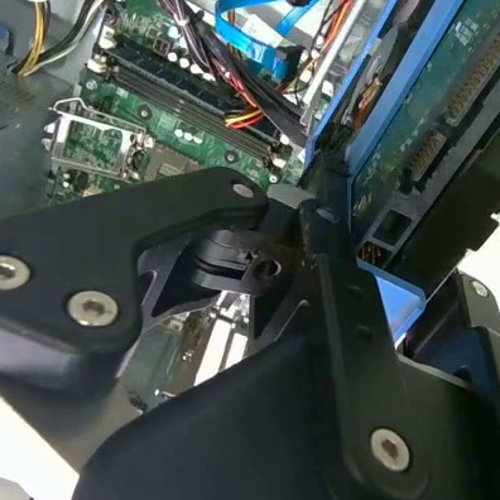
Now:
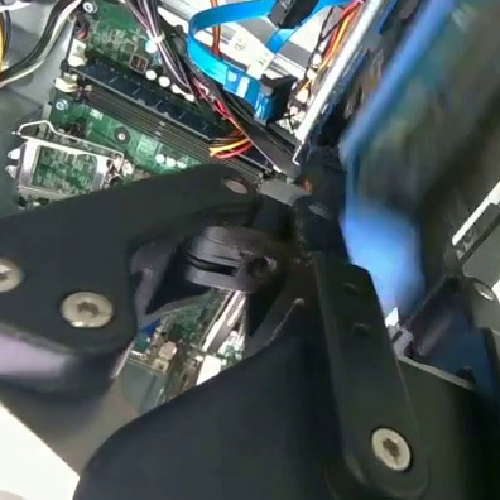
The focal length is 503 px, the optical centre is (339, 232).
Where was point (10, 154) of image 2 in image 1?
[46, 128]
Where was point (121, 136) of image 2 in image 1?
[144, 113]
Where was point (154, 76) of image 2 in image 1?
[175, 58]
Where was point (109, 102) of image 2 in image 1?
[134, 82]
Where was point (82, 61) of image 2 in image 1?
[112, 44]
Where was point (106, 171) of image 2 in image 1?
[130, 145]
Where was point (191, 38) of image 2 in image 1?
[218, 16]
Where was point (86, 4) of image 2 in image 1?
out of view
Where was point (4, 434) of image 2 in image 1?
on the gripper
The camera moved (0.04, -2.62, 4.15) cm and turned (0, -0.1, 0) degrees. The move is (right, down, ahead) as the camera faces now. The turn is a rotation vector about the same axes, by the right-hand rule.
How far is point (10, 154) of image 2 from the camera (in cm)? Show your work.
Match in image 1: (46, 128)
Lens distortion: small
Corrected for the turn = (46, 128) rotated by (0, 0.1, 0) degrees = (47, 128)
Parallax in x = 47 - 10 = 37 px
Pixels from centre = 47 - 339 = -292 px
Depth = (focal length * move right - pixels from centre * move ahead) / parallax = (503 * 0.04 - (-292) * 4.15) / 37 = (20.12 - (-1211.8)) / 37 = 1231.92 / 37 = 33.3 cm
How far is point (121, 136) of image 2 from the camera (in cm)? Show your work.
Match in image 1: (144, 113)
Lens distortion: small
Corrected for the turn = (144, 113) rotated by (0, 0.1, 0) degrees = (145, 113)
Parallax in x = 145 - 121 = 24 px
Pixels from centre = 145 - 339 = -194 px
Depth = (focal length * move right - pixels from centre * move ahead) / parallax = (503 * 0.04 - (-194) * 4.15) / 24 = (20.12 - (-805.1)) / 24 = 825.22 / 24 = 34.4 cm
